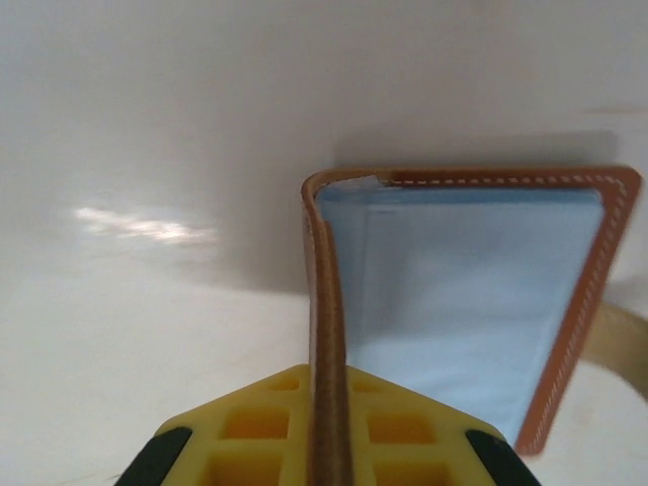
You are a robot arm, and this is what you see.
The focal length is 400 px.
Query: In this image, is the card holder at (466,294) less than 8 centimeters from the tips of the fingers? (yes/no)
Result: yes
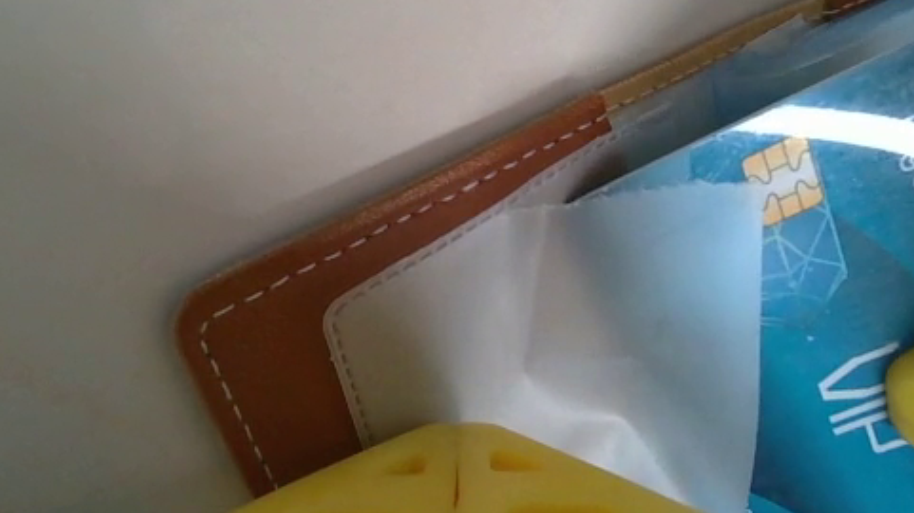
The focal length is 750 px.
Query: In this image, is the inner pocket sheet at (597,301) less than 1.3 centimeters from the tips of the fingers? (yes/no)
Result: no
